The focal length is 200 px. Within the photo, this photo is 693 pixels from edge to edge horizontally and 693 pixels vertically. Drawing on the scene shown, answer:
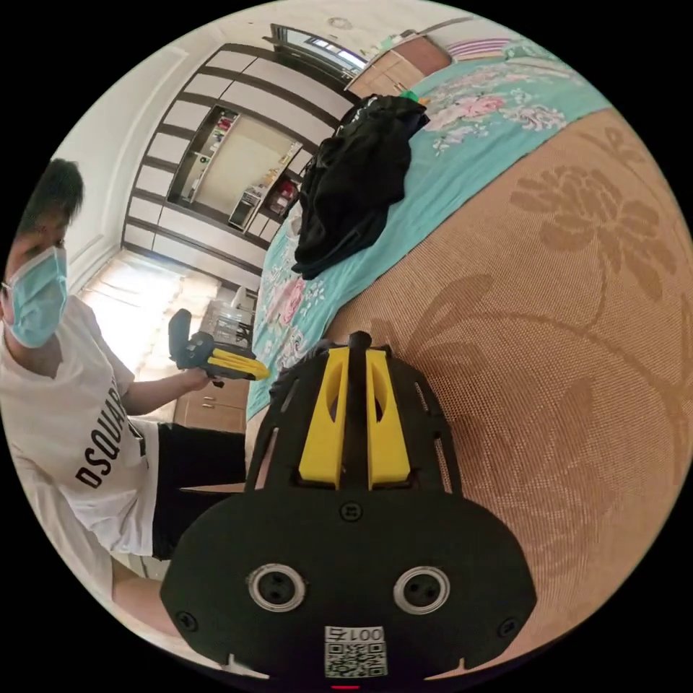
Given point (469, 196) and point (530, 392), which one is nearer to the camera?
point (530, 392)

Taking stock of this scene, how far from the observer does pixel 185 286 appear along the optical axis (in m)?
2.620

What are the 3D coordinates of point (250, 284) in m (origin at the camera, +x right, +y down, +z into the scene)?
(-1.917, -1.305, 3.482)

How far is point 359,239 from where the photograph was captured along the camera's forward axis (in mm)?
325

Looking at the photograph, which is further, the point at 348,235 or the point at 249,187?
the point at 249,187

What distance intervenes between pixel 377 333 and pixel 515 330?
0.539 ft

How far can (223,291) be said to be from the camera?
3292mm

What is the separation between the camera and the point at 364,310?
0.300 meters

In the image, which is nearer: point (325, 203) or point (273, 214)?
point (325, 203)

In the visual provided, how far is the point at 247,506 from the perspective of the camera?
0.142 ft

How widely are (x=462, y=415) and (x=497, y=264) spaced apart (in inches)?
6.02

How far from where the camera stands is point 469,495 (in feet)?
0.413

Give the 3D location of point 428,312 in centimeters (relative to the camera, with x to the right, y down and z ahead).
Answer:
(8.8, -4.5, 21.5)

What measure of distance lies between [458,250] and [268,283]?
83.9cm

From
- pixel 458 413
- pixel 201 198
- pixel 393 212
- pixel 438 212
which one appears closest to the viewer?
pixel 458 413

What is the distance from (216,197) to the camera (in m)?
2.389

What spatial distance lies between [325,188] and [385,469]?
41.0cm

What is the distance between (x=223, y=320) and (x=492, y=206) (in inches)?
120.52

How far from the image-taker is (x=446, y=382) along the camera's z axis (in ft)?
0.587

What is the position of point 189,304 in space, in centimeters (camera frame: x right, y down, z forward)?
(-255.7, -76.4, 257.4)

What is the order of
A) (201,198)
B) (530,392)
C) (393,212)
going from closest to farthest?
(530,392) → (393,212) → (201,198)

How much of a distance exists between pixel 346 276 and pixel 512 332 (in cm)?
29.1

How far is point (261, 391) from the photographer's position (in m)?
0.507
